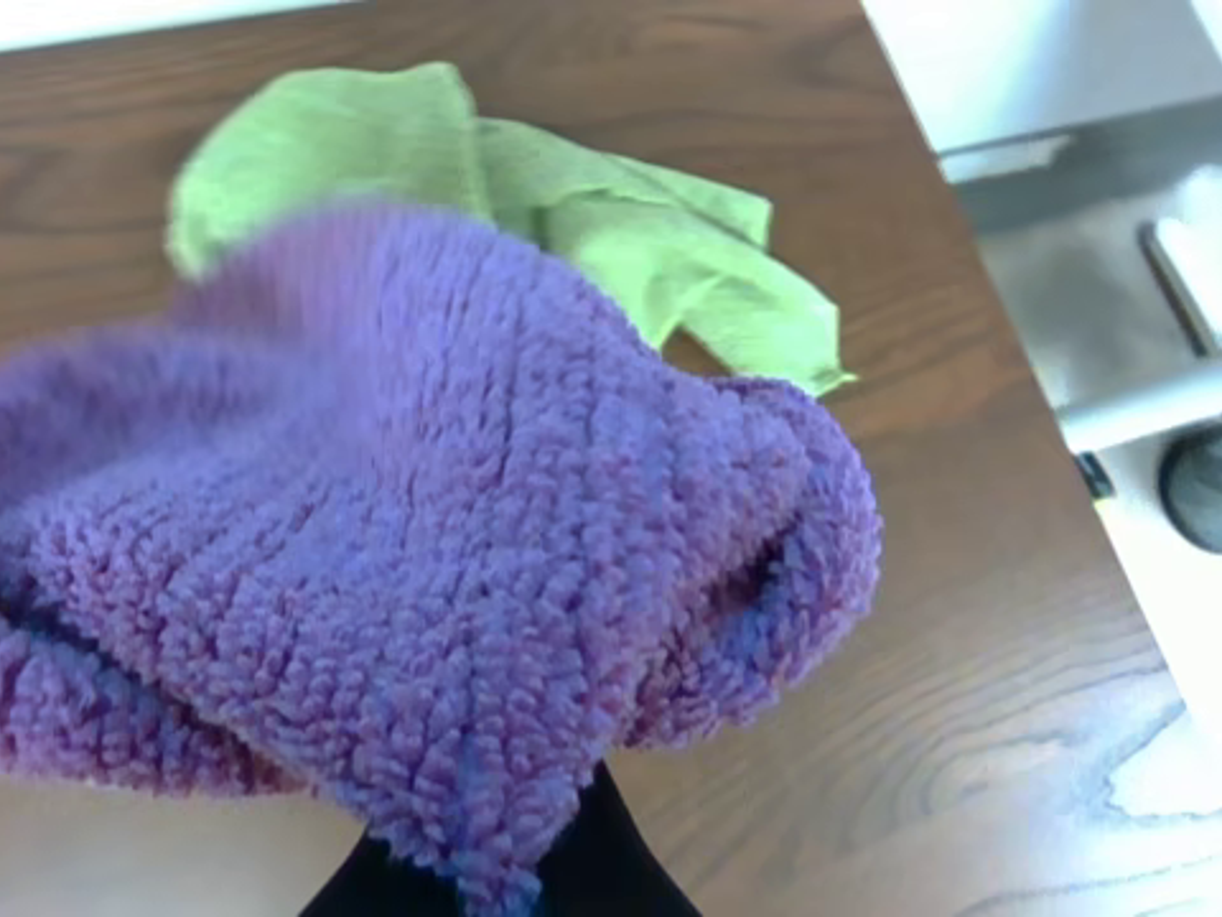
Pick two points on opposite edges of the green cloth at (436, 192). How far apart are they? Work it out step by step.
Real size ≈ 29.8 cm
Endpoints: (200, 148), (768, 255)
Size in the image = √((768 − 200)² + (255 − 148)²) = 578 px
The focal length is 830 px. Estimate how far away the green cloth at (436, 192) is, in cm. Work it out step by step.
Distance = focal length × real size / size in the image = 830 × 29.8 / 578 = 42.8 cm
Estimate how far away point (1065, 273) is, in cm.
152.0
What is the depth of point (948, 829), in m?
0.431
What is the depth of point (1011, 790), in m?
0.441
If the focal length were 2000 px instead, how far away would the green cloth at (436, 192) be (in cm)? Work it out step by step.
Distance = focal length × real size / size in the image = 2000 × 29.8 / 578 = 103.1 cm
